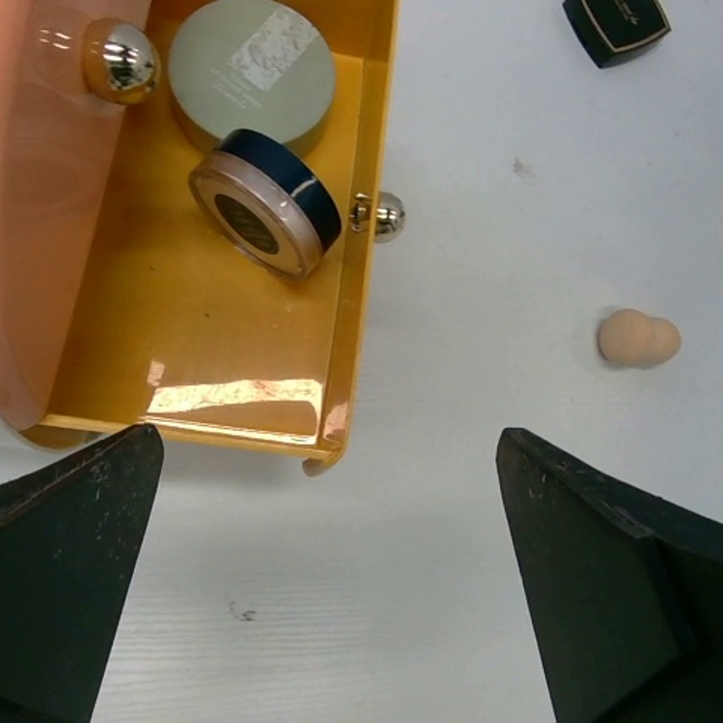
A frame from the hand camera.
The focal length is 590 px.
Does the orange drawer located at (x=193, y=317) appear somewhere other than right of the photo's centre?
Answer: Yes.
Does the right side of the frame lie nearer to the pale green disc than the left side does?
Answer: No.
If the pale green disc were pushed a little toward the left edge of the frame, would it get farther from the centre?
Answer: Yes.
